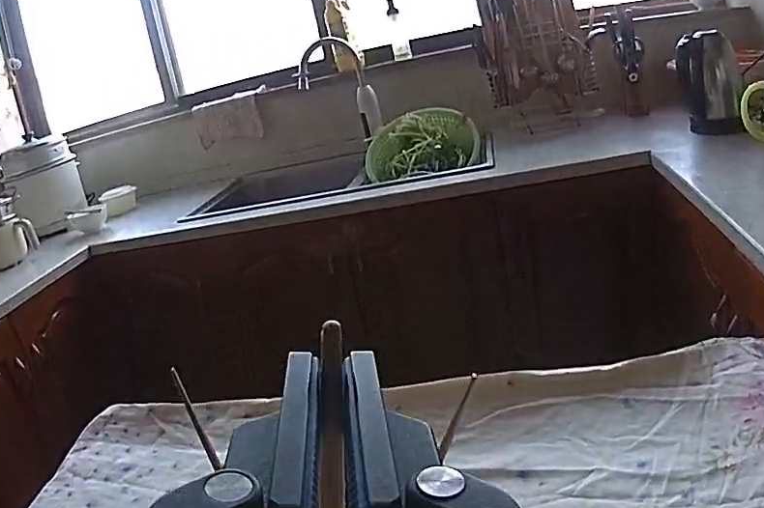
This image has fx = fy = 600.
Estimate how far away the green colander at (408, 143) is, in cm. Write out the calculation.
Real size ≈ 30.7 cm
Edge pixels: (366, 151), (479, 132)
Apparent size = sqrt((479 - 366)^2 + (151 - 132)^2) = 115 px
Distance = focal length * real size / apparent size = 600 * 30.7 / 115 = 160.2 cm
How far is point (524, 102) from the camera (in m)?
1.538
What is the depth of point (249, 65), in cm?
208.0
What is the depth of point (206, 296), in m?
1.501
